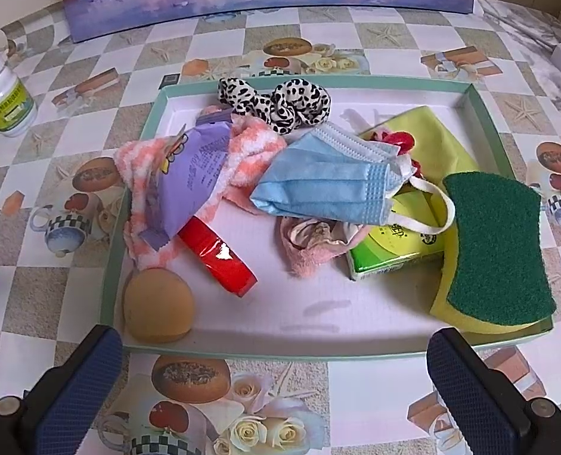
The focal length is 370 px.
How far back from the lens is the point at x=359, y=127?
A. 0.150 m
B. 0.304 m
B. 0.304 m
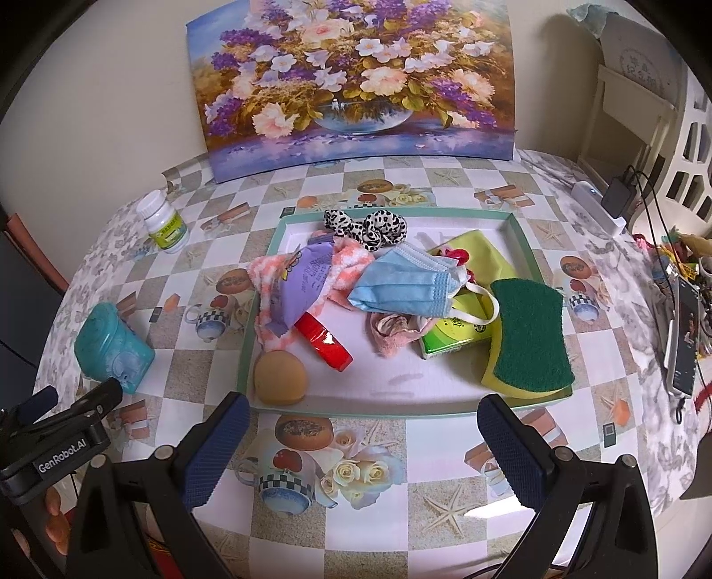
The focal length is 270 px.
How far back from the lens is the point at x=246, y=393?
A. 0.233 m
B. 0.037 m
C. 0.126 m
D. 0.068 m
A. 0.233 m
